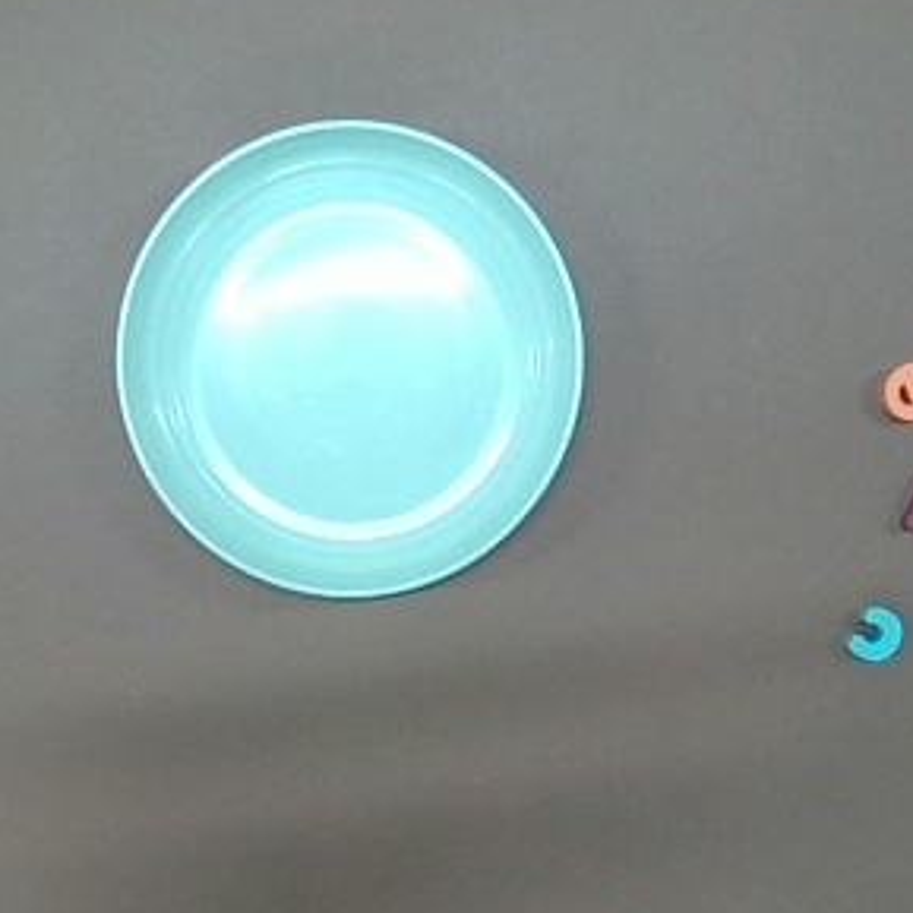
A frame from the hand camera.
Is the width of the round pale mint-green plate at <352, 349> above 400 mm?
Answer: No.
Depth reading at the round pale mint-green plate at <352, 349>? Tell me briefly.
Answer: Looks like 534 mm.
